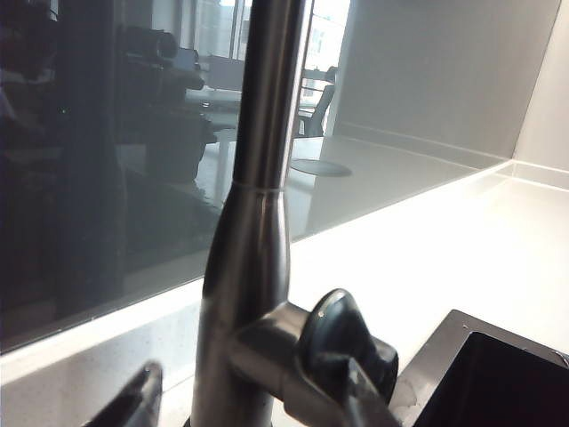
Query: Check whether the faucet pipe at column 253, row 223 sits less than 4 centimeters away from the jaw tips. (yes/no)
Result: No.
